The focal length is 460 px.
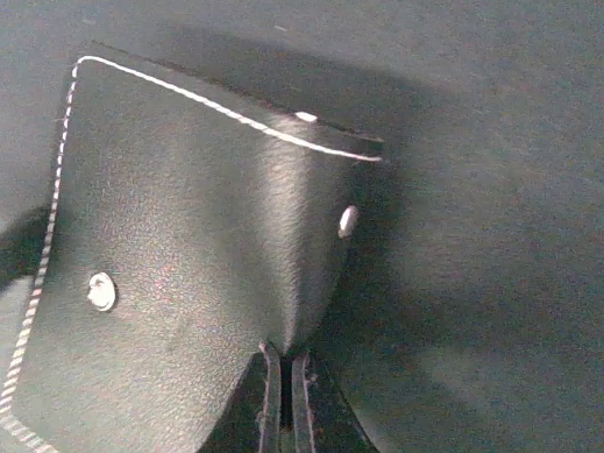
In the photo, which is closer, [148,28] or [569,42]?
[569,42]

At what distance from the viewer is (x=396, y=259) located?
10.9 centimetres

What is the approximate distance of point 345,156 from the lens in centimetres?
8.4

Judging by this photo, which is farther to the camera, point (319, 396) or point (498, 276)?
point (498, 276)

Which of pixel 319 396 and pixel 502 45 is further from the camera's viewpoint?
pixel 502 45

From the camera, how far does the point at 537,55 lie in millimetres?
100

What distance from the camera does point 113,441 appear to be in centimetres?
10.9

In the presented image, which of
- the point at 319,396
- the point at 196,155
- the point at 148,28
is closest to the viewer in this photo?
the point at 319,396

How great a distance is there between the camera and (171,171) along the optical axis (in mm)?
96

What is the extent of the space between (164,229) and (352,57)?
0.062 m

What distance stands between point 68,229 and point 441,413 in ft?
0.325

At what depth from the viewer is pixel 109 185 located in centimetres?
10.3

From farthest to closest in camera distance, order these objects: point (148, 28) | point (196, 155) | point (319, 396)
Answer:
point (148, 28)
point (196, 155)
point (319, 396)

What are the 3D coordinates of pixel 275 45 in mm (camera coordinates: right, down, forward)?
(-7, -47, 118)

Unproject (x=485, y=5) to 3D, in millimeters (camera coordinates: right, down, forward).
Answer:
(41, -50, 103)

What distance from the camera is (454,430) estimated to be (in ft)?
0.343

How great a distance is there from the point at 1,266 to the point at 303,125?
76 mm

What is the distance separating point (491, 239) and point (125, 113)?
8.6cm

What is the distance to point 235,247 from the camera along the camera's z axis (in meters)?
0.091

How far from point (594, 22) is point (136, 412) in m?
0.133

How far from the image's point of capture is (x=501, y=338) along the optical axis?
10.2 centimetres

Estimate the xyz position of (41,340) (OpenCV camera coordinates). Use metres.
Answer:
(-0.069, 0.030, 0.116)

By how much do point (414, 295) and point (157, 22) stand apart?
0.104m
